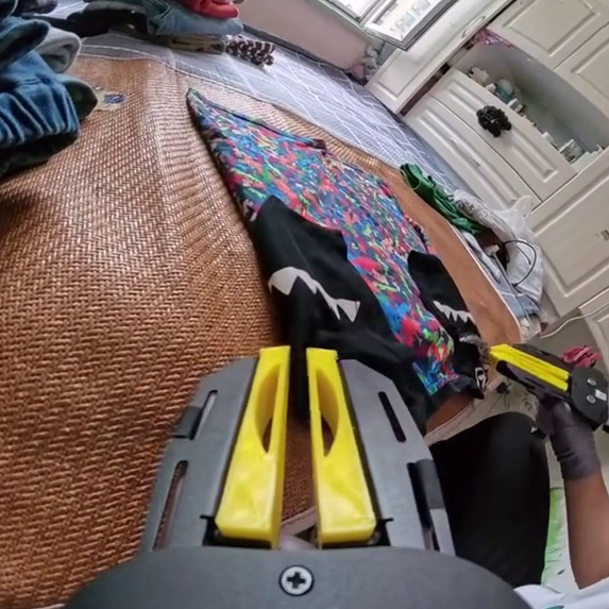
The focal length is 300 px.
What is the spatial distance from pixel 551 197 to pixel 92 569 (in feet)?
8.647

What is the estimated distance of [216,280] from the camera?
0.282 meters

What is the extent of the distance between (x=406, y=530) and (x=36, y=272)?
26.7 centimetres

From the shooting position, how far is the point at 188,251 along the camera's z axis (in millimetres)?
280

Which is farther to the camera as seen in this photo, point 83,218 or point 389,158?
point 389,158

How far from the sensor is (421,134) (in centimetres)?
239.9

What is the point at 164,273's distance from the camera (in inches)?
9.72

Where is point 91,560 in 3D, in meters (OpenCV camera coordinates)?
(-0.133, 0.150, 0.109)

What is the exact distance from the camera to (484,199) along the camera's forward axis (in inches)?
80.65

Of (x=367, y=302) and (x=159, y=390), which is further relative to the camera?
(x=367, y=302)

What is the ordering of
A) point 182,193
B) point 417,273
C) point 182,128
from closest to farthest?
point 182,193 < point 182,128 < point 417,273

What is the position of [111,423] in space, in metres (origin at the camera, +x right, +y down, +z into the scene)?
(-0.127, 0.073, 0.160)

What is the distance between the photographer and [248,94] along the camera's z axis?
0.786 meters

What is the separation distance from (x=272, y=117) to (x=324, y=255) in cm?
62.1

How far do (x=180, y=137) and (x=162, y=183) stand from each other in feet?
0.505

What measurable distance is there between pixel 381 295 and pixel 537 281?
1770 mm

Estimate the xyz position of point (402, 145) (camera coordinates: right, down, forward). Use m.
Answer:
(0.711, -1.194, 2.012)

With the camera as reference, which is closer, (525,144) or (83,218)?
(83,218)

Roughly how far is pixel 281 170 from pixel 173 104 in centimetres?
25.2

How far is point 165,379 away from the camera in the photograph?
0.197 meters

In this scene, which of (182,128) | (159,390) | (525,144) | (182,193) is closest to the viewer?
(159,390)

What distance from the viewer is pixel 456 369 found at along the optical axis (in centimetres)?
43.9

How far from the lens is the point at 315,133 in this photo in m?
0.896
